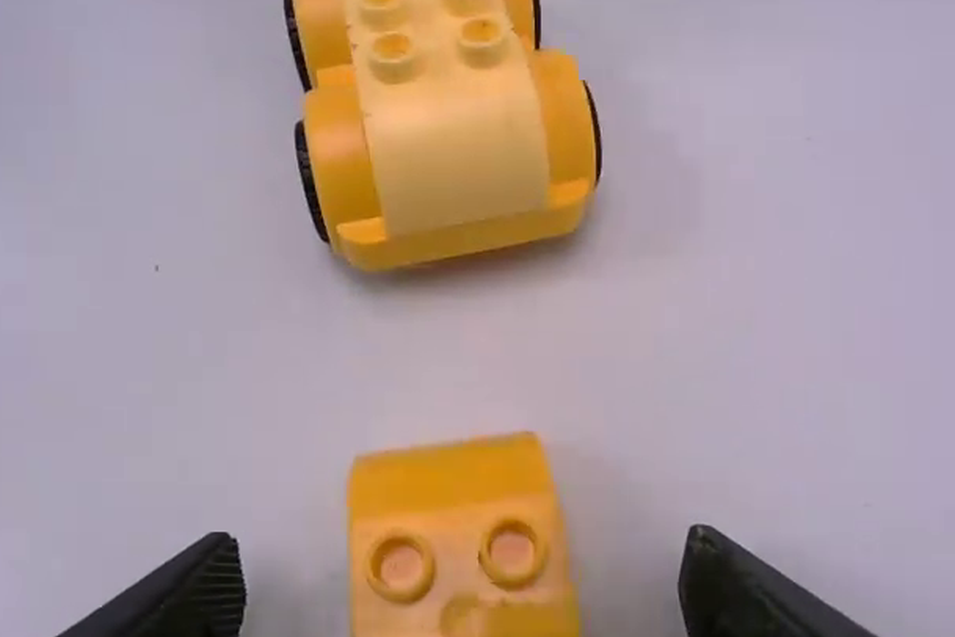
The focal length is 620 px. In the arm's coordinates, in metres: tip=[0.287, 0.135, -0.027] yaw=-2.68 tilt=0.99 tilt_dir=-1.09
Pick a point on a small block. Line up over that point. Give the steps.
Small block: pixel (460, 568)
Going straight down, the gripper lands at: (459, 564)
Error right in the image ≈ 0.000 m
Error up in the image ≈ -0.002 m
Image right, in the arm's axes = (cos(yaw), sin(yaw)) = (cos(-2.68), sin(-2.68)) = (-0.895, -0.445)
Image up, in the arm's axes = (-sin(yaw), cos(yaw)) = (0.445, -0.895)
Move = error right * image right + error up * image up = 0.000 * (-0.895, -0.445) + (-0.002) * (0.445, -0.895) = (-0.001, 0.002) m
Target = tip + move = (0.287, 0.135) + (-0.001, 0.002) = (0.286, 0.137) m
Distance to move = sqrt((-0.001)^2 + 0.002^2) = 0.002 m
Lined up already (within 0.02 m)? 0.002 < 0.02, so yes
